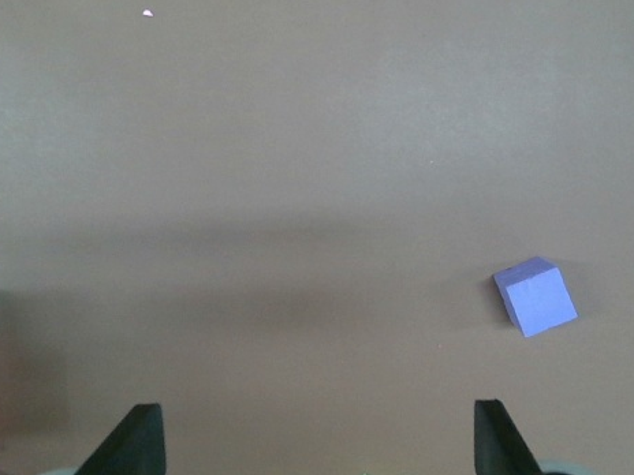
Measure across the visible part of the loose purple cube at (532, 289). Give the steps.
True size: about 7.6 cm
Edges: (522, 262), (548, 328)
Size in the image = sqrt((548 - 522)^2 + (328 - 262)^2) = 71 px
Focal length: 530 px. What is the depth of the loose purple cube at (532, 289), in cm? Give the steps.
Depth = focal length * true size / size in the image = 530 * 7.6 / 71 = 56.7 cm
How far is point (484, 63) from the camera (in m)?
0.579
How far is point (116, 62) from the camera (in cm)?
59.3
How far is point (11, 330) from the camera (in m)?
0.633
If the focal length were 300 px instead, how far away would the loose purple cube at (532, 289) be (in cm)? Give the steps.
Depth = focal length * true size / size in the image = 300 * 7.6 / 71 = 32.1 cm
